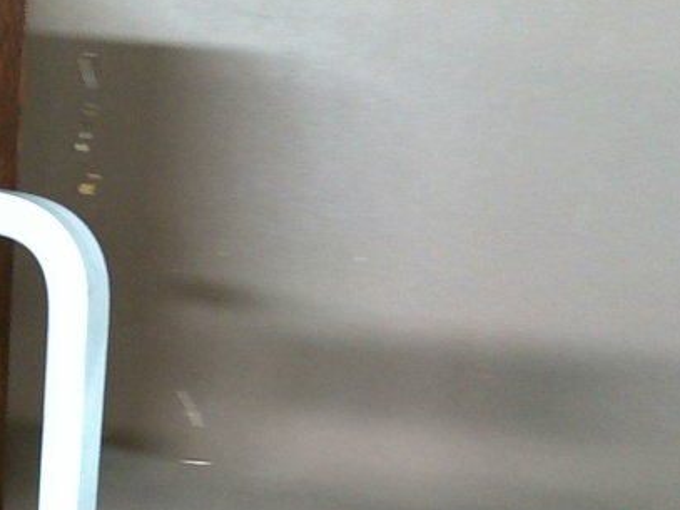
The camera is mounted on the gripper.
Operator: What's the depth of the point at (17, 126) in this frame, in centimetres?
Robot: 16.3 centimetres
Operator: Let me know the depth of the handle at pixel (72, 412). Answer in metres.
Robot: 0.116 metres
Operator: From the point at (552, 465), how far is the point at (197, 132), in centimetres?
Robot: 19.3 centimetres
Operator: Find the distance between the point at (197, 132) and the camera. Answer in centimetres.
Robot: 25.6 centimetres
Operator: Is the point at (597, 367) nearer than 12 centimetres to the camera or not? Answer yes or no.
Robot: no
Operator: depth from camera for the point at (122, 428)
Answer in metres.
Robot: 0.268 metres
